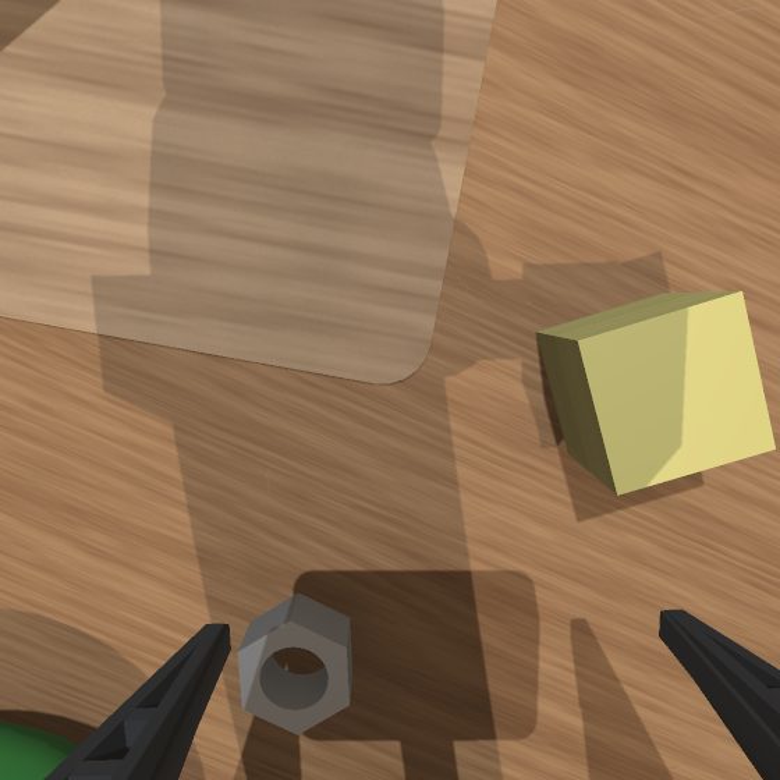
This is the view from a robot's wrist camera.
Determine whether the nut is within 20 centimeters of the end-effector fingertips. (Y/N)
Y
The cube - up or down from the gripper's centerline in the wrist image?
up
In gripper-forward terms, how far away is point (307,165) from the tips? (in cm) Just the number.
7.2
